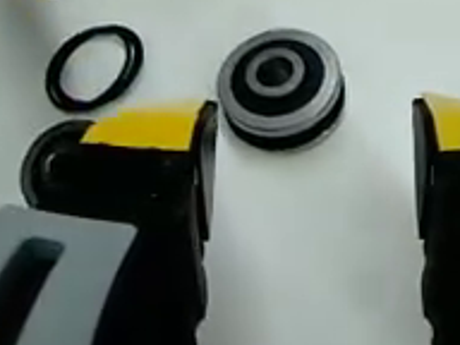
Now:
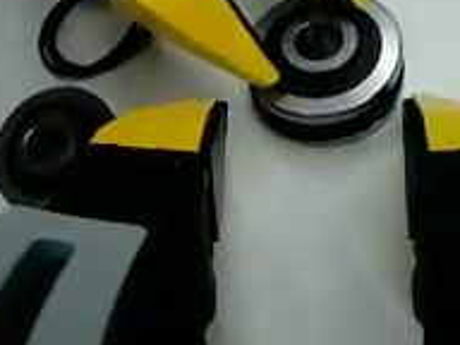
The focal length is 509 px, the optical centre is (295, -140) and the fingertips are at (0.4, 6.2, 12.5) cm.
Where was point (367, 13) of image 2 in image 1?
[314, 49]
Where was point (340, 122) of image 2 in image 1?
[295, 133]
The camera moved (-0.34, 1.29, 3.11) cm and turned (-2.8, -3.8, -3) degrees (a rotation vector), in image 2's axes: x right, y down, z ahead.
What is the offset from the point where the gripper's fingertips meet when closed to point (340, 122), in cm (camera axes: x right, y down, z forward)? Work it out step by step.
In image 1: (295, 133)
Lens distortion: too large to triangulate
Estimated depth ≈ 11.4 cm
Right of the camera ≈ 1.1 cm
Down from the camera ≈ 6.5 cm
From the fingertips = (right, down, depth) - fingertips = (1.1, 6.5, 11.4) - (0.4, 6.2, 12.5) = (0.7, 0.3, -1.1) cm
If I closed now, would that point be between the fingertips? yes
